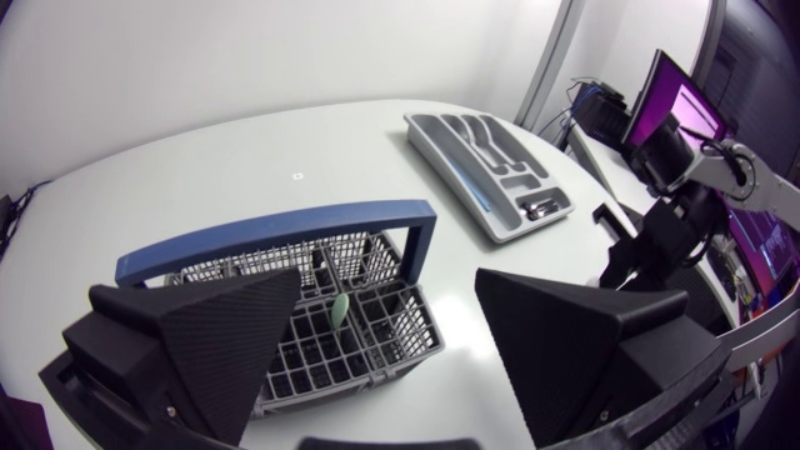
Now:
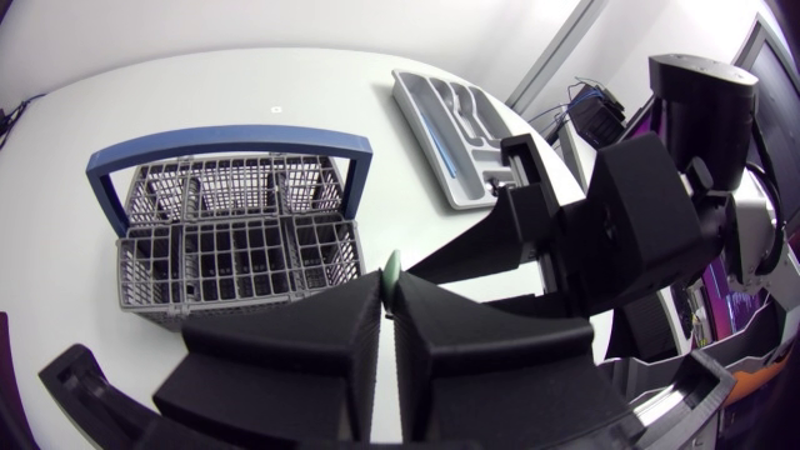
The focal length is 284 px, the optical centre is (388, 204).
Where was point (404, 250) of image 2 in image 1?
[459, 297]
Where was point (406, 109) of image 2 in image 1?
[427, 152]
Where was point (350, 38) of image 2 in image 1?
[352, 89]
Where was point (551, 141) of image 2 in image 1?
[563, 148]
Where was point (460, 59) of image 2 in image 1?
[461, 87]
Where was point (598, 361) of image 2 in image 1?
hidden
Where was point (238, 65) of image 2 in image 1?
[247, 135]
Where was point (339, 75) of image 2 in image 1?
[351, 130]
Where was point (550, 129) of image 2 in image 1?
[560, 137]
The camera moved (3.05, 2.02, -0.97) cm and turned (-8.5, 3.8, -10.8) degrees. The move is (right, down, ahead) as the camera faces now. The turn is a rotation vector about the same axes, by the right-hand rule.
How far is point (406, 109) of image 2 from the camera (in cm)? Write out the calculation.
In image 1: (427, 152)
Lens distortion: small
Without the rotation = (427, 152) rotated by (8.5, -3.8, 10.8) degrees = (422, 115)
Parallax in x = 422 − 406 = 16 px
Pixels from centre = 422 − 388 = 34 px
Depth = (focal length × move right − pixels from centre × move ahead) ÷ parallax = (284 × 3.05 − 34 × (-0.97)) ÷ 16 = (866.2 − (-32.98)) ÷ 16 = 899.18 ÷ 16 = 56.2 cm
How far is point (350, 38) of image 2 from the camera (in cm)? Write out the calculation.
In image 1: (352, 89)
Lens distortion: too large to triangulate
Estimated depth ≈ 68.7 cm
